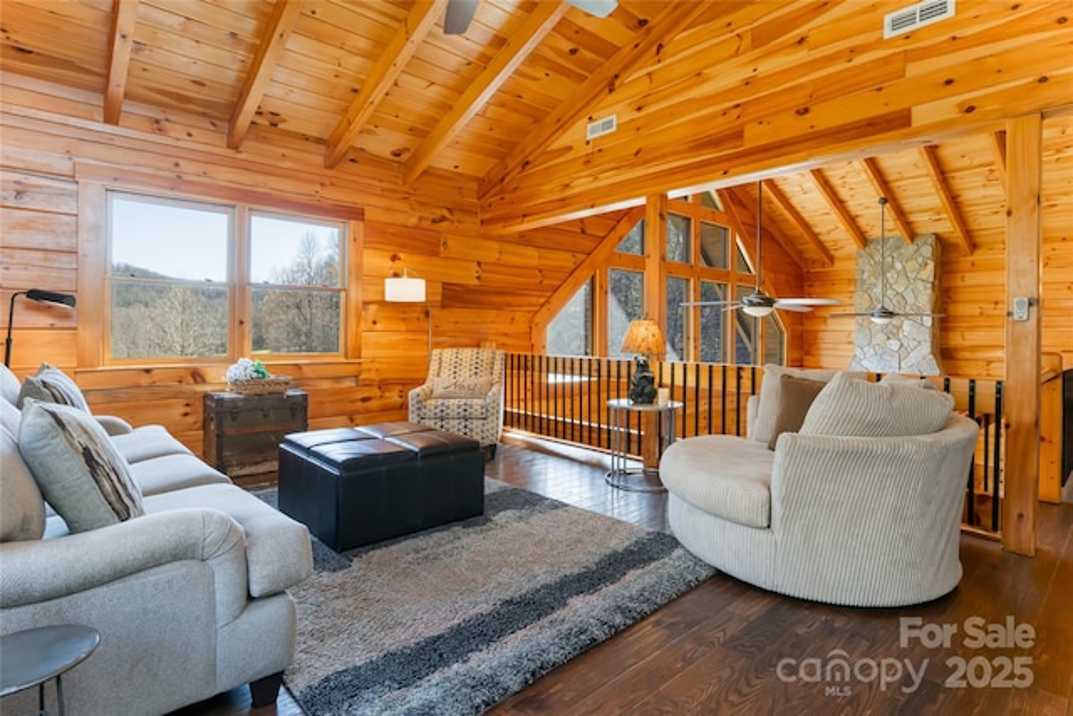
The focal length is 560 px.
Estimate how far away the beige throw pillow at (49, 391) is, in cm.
252.6
